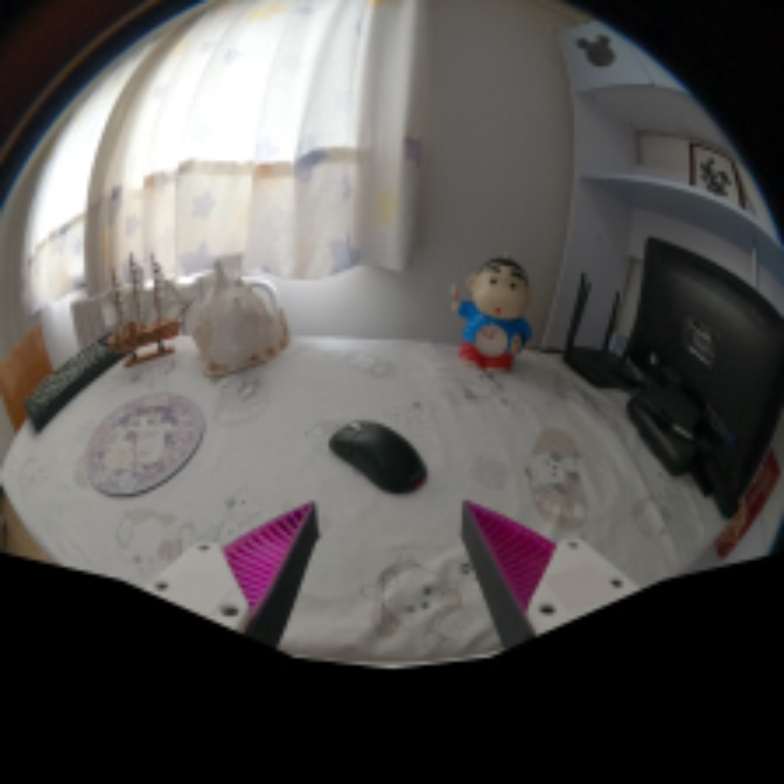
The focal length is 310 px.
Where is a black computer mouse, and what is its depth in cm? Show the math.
Pixel: (376, 453)
Edge pixels: (345, 428), (421, 485)
Span in pixels = sqrt((421 - 345)**2 + (485 - 428)**2) = 95 px
Real span ~ 11.3 cm
Distance = focal length * real span / span in pixels = 310 * 11.3 / 95 = 36.9 cm
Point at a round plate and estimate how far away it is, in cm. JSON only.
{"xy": [145, 442], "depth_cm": 31.4}
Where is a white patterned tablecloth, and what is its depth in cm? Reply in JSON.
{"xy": [355, 547], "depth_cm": 26.2}
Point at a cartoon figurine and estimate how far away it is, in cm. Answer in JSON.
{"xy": [491, 323], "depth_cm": 54.3}
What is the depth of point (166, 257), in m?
0.650
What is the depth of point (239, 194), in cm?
64.3
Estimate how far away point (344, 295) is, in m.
0.848
